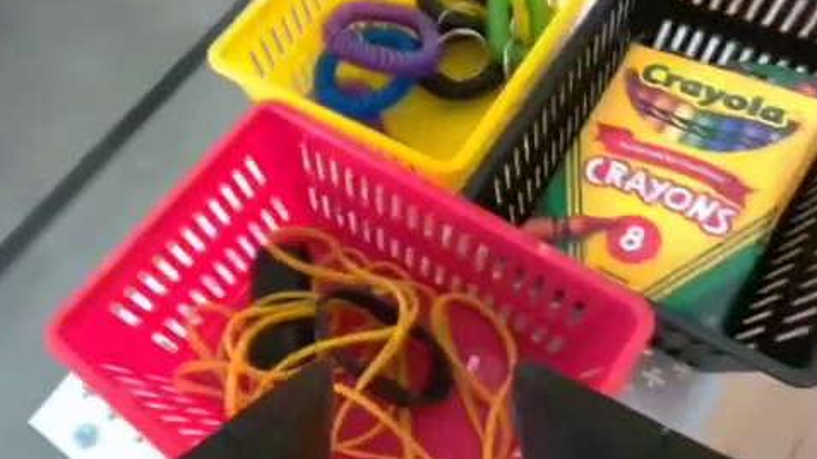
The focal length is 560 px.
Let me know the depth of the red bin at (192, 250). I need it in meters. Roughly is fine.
0.20
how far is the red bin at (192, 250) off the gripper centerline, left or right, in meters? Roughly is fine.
left by 0.07
